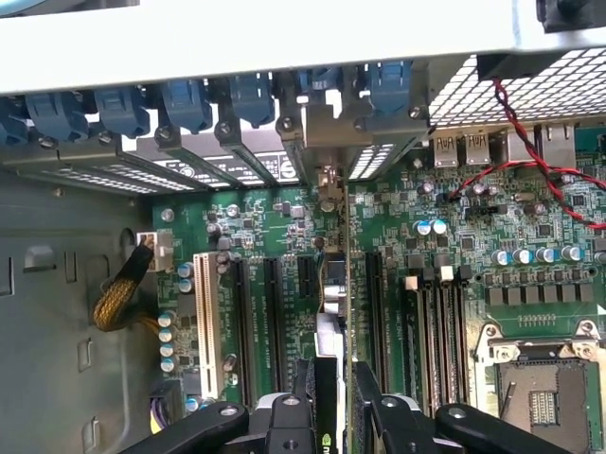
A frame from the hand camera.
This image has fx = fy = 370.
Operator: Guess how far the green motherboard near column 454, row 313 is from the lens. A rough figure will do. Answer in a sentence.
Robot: The green motherboard near column 454, row 313 sits about 22 centimetres away.
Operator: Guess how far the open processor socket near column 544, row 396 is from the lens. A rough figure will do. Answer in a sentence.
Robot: The open processor socket near column 544, row 396 sits about 22 centimetres away.
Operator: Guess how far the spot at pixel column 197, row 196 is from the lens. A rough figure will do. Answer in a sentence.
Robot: The spot at pixel column 197, row 196 sits about 23 centimetres away.
